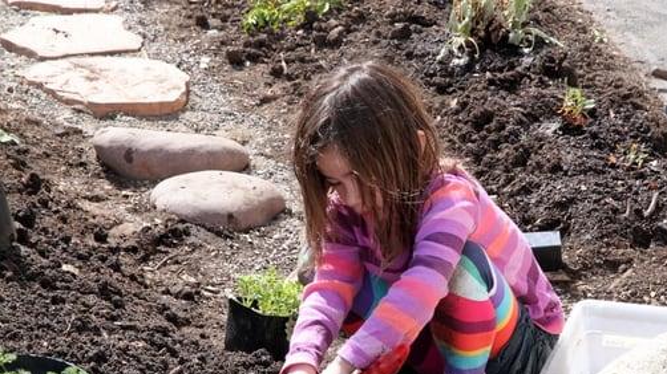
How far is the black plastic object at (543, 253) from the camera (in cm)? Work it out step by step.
Endpoints: (544, 231), (544, 271)
True size ≈ 15.2 cm
Size in pixels = 271 − 231 = 40 px
Focal length ≈ 1390 px
Depth = focal length × true size ÷ size in pixels = 1390 × 15.2 ÷ 40 = 528.2 cm
